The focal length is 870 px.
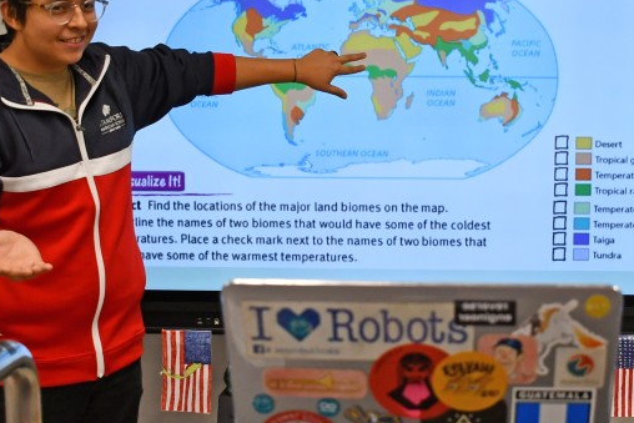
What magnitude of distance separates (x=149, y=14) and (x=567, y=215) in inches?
51.7

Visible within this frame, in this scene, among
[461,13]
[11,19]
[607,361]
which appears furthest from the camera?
[461,13]

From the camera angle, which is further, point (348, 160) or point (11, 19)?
point (348, 160)

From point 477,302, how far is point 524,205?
1695 millimetres

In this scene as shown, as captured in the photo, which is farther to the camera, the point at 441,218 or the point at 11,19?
the point at 441,218

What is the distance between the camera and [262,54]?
246cm

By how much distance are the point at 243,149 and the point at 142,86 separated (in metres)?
0.48

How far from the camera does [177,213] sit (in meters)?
2.50

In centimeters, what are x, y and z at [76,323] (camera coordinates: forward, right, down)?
(194, -54, 25)

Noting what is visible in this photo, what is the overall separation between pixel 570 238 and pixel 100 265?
130cm

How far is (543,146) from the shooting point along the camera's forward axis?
2.43 metres

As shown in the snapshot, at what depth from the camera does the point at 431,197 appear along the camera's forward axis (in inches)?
96.7

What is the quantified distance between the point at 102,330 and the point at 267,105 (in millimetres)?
833

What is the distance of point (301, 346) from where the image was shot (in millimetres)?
832

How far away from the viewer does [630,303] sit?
2414mm

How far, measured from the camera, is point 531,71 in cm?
242

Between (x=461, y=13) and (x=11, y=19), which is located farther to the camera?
(x=461, y=13)

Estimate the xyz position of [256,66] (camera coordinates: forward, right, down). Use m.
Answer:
(2.15, -0.15, -0.36)

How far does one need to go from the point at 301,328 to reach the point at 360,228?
5.38 feet

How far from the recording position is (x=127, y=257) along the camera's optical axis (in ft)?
6.57

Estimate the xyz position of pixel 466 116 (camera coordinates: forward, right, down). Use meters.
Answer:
(2.44, 0.42, -0.27)

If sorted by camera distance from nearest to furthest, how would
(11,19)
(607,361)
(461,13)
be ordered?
(607,361) → (11,19) → (461,13)

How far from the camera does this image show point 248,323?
83cm
